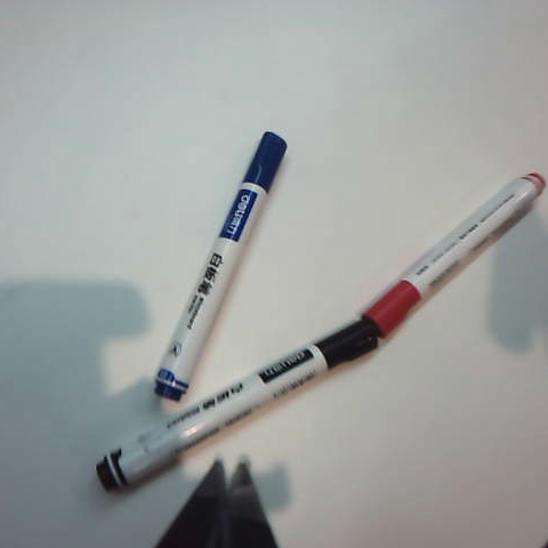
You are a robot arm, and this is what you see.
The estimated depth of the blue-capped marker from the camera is 24.6 cm.
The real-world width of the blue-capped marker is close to 1.4 cm.
